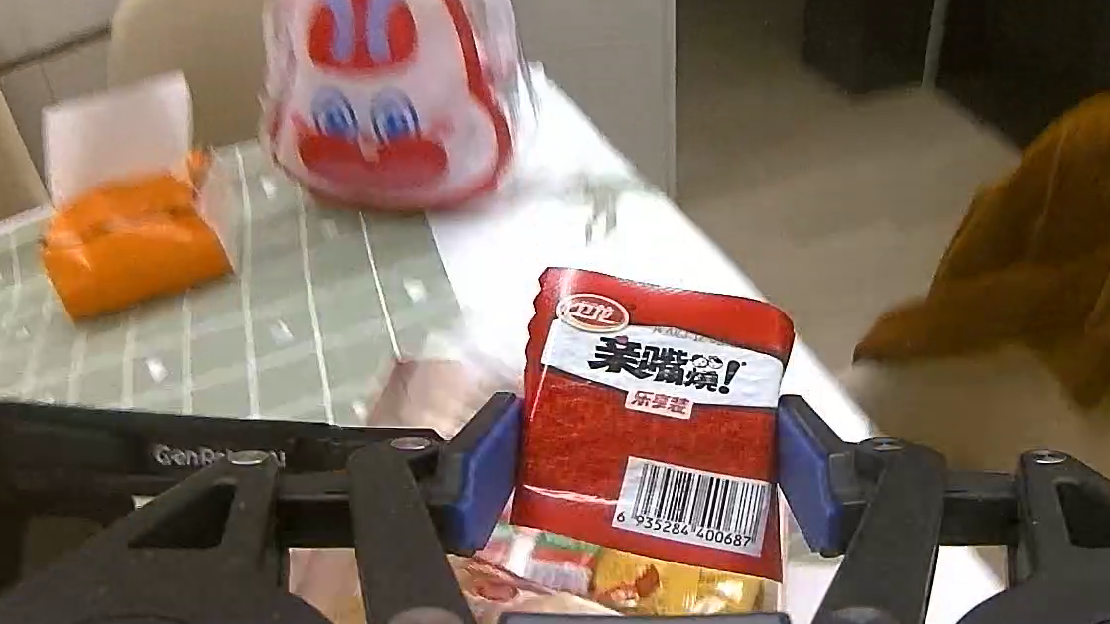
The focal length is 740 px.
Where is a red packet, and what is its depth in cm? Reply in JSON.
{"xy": [648, 448], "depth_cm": 12.5}
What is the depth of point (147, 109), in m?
0.456
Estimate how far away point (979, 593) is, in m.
0.309
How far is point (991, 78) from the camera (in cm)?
207.7
